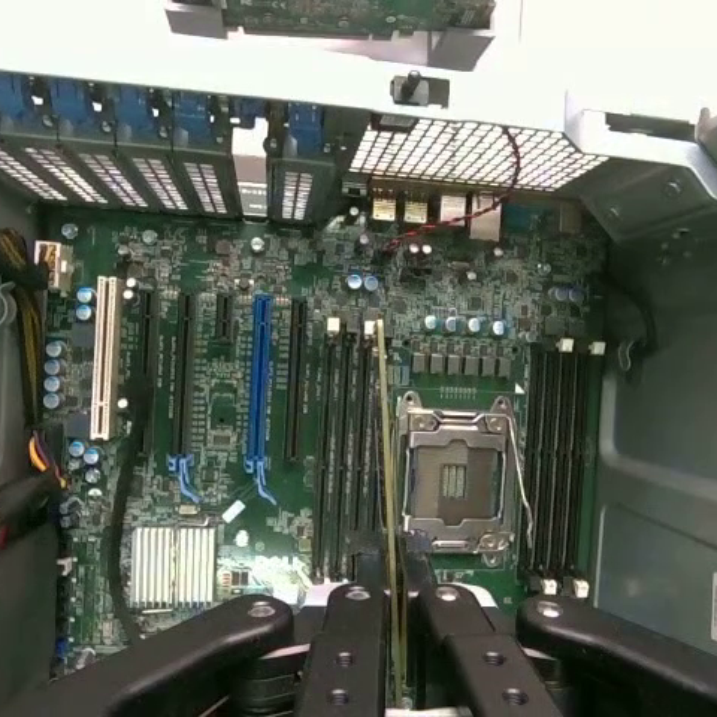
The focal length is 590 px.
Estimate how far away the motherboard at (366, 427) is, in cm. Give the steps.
True size ~ 31.0 cm
Endpoints: (64, 439), (596, 419)
Apparent size = sqrt((596 - 64)**2 + (439 - 419)**2) = 532 px
Depth = focal length * true size / apparent size = 590 * 31.0 / 532 = 34.4 cm
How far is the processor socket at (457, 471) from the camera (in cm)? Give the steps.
True size ~ 8.4 cm
Endpoints: (457, 410), (457, 551)
Apparent size = 551 - 410 = 141 px
Depth = focal length * true size / apparent size = 590 * 8.4 / 141 = 35.1 cm
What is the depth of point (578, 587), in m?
0.344
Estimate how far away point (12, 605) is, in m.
0.249
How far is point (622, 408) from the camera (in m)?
0.350
